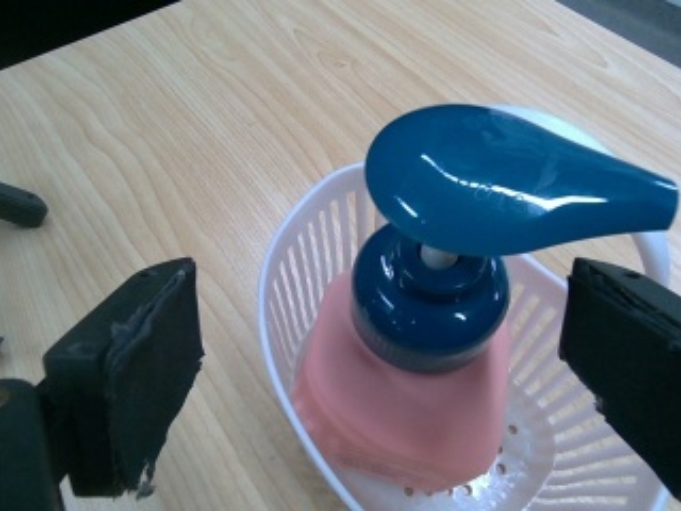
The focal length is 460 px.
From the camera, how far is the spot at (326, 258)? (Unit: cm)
19.2 cm.
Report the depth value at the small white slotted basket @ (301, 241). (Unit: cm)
17.6 cm.
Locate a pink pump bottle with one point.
(401, 401)
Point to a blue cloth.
I'd need a view that shows the blue cloth, and this one doesn't.
